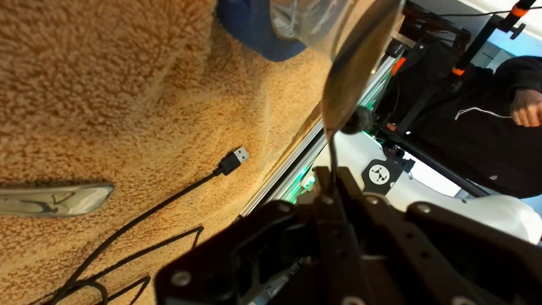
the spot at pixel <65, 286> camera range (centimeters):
19.2
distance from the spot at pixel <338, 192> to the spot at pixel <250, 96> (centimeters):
12.3
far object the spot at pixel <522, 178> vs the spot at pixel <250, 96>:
spot at pixel <522, 178>
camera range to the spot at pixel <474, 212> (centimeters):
55.0
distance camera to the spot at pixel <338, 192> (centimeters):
14.0
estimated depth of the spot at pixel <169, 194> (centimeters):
23.2
